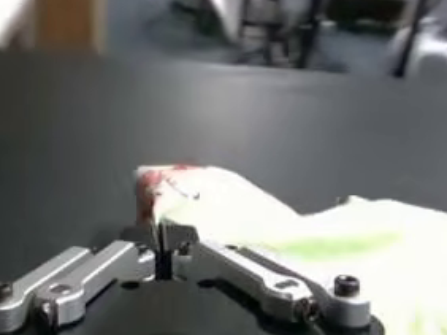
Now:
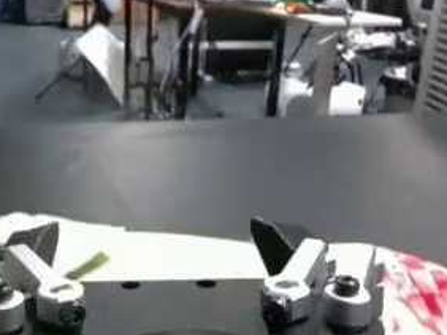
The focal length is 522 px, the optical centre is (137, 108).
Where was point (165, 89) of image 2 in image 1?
[290, 32]
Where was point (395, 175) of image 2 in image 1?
out of view
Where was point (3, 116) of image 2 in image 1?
[115, 41]
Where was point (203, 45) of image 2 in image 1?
out of view
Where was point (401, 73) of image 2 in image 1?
out of view
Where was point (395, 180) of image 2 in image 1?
out of view
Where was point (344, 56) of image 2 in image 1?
out of view
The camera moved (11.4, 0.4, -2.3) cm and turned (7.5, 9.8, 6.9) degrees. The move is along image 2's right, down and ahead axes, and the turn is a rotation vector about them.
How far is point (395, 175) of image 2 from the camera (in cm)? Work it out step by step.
Match in image 1: out of view, so can't triangulate
Estimated depth ≈ 55.6 cm
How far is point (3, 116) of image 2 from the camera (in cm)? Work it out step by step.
Match in image 1: (115, 41)
Lens distortion: small
Corrected for the turn = (115, 41) rotated by (-7.5, -9.8, -6.9) degrees = (21, 118)
Parallax in x = 21 - 3 = 18 px
Pixels from centre = 21 - 137 = -116 px
Depth = (focal length × move right - pixels from centre × move ahead) / parallax = (522 × 11.4 - (-116) × (-2.3)) / 18 = (5950.8 - 266.8) / 18 = 5684 / 18 = 315.8 cm
